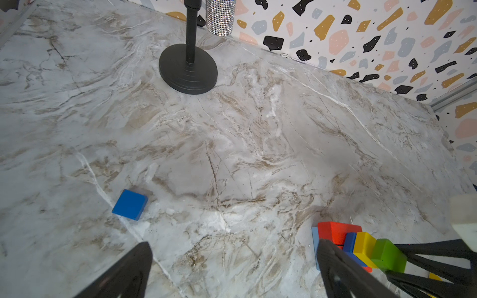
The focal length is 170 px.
Query: Would a robot be mistaken if it reported that the lime-green wooden block @ (x=387, y=254) appears left of the blue wooden cube @ (x=130, y=204) in the camera image?
Result: yes
Query: If I want a cropped picture showing the blue wooden cube @ (x=130, y=204) without the lime-green wooden block @ (x=387, y=254), should I cut from the right or left side?
Result: right
